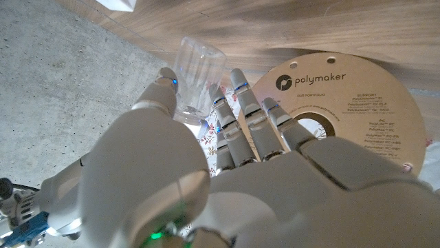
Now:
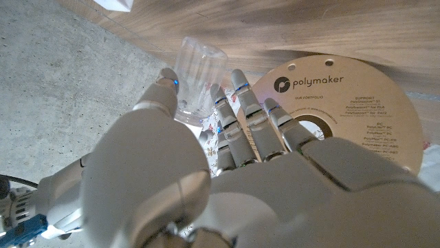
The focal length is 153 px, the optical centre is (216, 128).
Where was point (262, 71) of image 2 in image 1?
[263, 69]
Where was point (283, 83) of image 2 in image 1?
[285, 81]
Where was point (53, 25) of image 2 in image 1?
[54, 26]
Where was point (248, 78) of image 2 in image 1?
[248, 78]
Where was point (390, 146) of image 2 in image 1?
[393, 142]
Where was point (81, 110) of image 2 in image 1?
[83, 110]
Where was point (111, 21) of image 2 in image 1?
[113, 21]
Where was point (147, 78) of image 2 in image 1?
[148, 78]
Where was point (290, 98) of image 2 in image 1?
[292, 95]
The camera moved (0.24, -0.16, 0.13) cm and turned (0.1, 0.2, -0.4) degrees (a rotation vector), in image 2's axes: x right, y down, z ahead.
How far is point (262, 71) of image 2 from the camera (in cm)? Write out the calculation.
Same point in image 1: (263, 69)
Lens distortion: small, but non-square pixels can throw off triangulation
Depth ≈ 33.6 cm
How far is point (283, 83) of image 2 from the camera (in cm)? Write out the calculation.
Same point in image 1: (285, 81)
Lens distortion: small, but non-square pixels can throw off triangulation
Depth ≈ 21.0 cm
